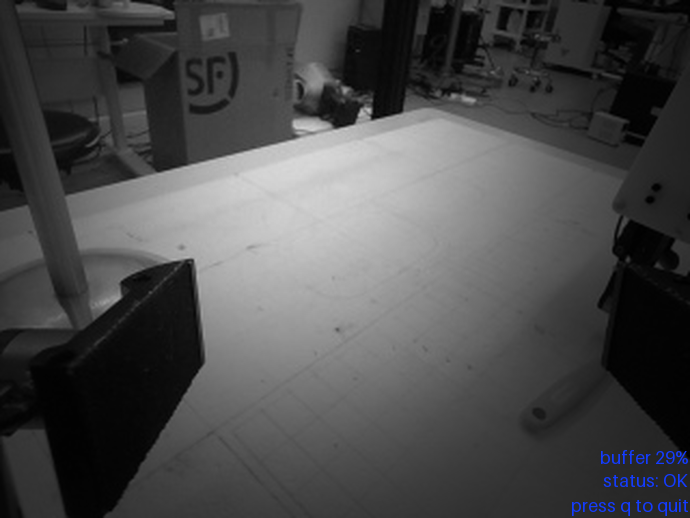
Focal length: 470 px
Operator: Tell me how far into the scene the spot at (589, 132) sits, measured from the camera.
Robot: 3.020 metres
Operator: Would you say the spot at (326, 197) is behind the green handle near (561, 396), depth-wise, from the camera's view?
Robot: Yep
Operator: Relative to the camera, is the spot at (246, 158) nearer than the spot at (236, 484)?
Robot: Nope
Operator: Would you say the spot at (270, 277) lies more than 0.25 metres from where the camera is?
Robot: Yep
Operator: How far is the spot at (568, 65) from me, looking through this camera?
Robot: 4.256 metres
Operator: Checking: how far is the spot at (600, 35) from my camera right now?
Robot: 4.174 metres
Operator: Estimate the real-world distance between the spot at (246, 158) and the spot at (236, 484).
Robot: 0.413 metres
